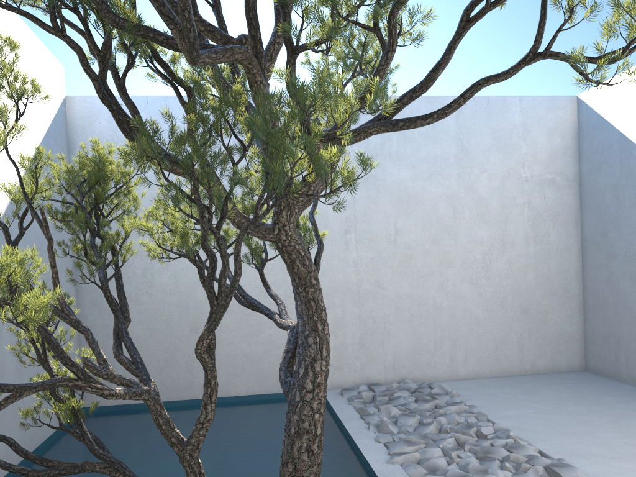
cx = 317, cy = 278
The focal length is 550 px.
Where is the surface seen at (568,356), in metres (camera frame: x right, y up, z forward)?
(2.52, -0.78, 5.52)

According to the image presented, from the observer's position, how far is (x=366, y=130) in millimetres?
1616

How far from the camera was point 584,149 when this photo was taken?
5.39m

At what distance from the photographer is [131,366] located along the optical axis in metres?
2.25

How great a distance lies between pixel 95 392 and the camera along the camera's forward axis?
5.95 feet

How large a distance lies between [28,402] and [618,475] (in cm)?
362

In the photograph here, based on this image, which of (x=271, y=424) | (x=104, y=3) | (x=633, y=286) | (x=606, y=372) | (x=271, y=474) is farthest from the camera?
(x=606, y=372)

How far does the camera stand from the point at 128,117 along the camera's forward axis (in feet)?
5.66

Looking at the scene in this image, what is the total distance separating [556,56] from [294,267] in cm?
122

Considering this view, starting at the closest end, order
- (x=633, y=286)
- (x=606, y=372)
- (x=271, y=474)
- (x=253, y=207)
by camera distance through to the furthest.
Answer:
1. (x=253, y=207)
2. (x=271, y=474)
3. (x=633, y=286)
4. (x=606, y=372)

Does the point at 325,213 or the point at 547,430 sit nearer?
the point at 547,430

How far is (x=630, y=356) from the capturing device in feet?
16.0

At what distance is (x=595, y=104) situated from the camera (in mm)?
5205

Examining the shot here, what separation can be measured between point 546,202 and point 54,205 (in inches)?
177

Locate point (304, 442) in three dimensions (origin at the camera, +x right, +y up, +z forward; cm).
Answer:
(-5, -62, 209)

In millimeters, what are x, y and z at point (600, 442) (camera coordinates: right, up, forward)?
(1758, -1020, 3414)

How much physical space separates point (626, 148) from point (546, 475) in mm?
3238

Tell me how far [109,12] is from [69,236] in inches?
146

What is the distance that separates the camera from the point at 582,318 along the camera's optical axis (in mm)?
5533

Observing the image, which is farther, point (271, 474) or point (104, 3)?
point (271, 474)

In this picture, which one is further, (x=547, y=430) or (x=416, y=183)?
(x=416, y=183)

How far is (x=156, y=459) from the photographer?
3585 millimetres

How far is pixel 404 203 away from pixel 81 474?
3525 millimetres
